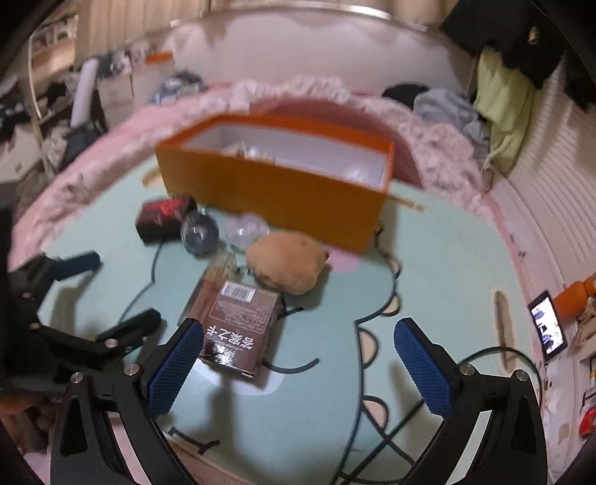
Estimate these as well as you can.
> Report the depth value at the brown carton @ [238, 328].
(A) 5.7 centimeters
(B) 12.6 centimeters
B
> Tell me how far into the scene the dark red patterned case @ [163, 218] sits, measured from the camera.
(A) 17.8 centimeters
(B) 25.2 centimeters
A
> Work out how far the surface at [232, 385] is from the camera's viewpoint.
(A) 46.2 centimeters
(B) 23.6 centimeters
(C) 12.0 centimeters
C
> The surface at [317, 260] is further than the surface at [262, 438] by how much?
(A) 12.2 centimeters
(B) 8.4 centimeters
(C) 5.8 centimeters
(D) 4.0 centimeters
C
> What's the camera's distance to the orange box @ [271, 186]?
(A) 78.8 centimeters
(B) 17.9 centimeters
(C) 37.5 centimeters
B
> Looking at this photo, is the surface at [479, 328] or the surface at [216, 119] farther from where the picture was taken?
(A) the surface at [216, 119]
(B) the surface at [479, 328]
A
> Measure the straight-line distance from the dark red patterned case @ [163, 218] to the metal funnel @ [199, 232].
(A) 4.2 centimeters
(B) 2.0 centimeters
A
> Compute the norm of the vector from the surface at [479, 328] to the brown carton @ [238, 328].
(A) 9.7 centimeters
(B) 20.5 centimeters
B
